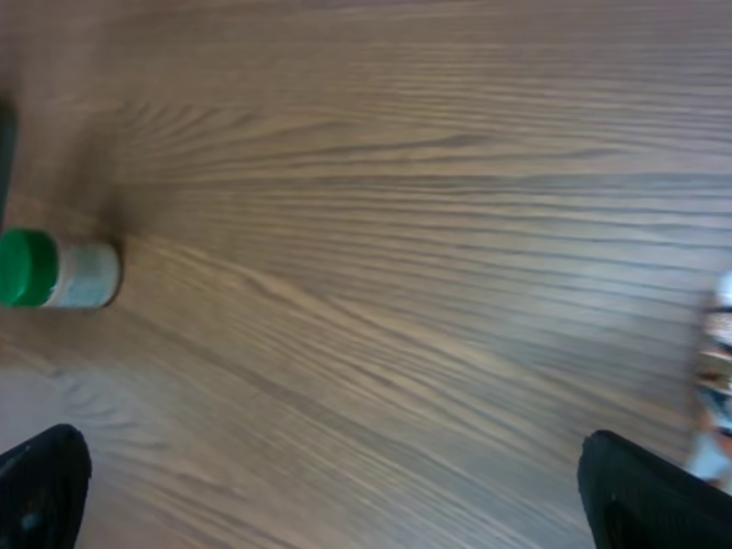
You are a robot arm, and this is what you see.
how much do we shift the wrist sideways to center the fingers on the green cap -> Left by 10.3 inches.
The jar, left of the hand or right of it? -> Left.
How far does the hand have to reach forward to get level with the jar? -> 11.5 inches.
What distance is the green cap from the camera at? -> 15.6 inches.
